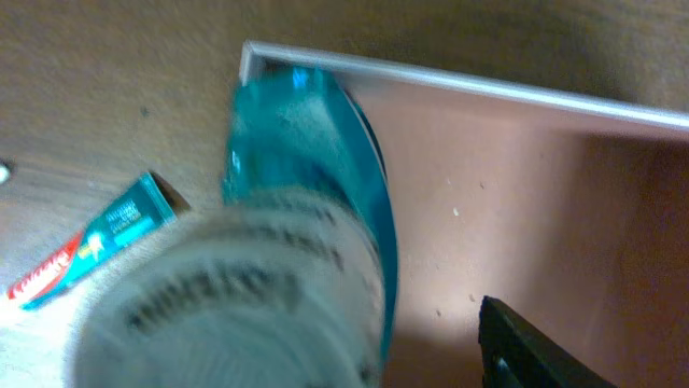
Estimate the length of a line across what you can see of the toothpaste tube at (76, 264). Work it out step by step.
Real span ≈ 12.5 cm
Edge pixels: (24, 309), (168, 188)
Span in pixels = √((168 - 24)² + (309 - 188)²) = 188 px
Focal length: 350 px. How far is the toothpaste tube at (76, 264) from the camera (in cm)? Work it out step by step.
Distance from the camera = focal length · real span / span in pixels = 350 · 12.5 / 188 = 23.3 cm
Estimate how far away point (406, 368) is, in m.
0.22
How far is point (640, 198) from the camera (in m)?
0.19
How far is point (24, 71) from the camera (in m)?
0.22
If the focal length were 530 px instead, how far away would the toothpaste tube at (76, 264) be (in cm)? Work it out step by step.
Distance from the camera = focal length · real span / span in pixels = 530 · 12.5 / 188 = 35.2 cm
